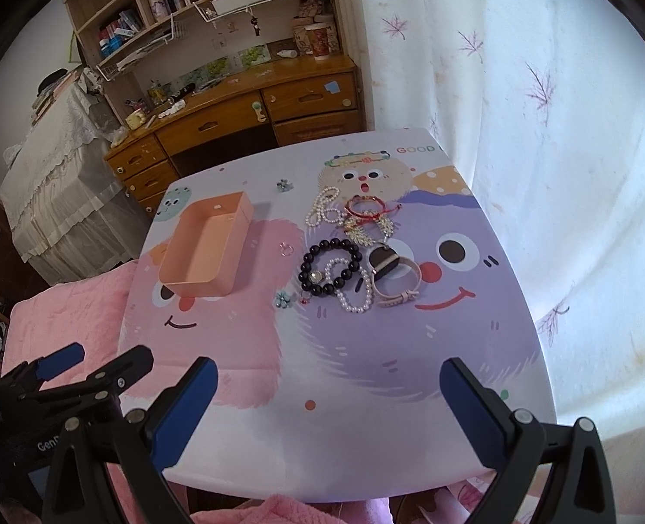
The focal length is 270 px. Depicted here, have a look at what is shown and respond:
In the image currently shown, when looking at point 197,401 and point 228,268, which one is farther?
point 228,268

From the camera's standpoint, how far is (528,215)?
0.833ft

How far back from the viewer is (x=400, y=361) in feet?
0.918

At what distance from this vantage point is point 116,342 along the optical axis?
0.546 metres

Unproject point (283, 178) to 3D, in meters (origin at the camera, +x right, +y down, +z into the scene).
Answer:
(-0.077, -0.166, 0.506)

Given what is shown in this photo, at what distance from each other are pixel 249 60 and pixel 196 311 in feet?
4.498

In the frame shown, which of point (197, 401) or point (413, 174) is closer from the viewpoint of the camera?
point (197, 401)

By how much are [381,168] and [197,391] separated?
47.7cm

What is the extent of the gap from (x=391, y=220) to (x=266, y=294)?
0.710 ft

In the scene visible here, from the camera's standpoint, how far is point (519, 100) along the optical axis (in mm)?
196

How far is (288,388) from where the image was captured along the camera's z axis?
285mm

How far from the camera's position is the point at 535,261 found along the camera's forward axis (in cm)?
25.4

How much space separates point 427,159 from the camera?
47.1cm

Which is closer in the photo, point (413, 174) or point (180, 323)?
point (180, 323)

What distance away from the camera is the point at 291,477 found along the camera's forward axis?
223 millimetres

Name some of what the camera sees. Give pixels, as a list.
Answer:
- black bead bracelet [330, 266]

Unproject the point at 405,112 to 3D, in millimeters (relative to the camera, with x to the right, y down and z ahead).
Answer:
(205, -381, 571)

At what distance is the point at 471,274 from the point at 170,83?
5.556 ft
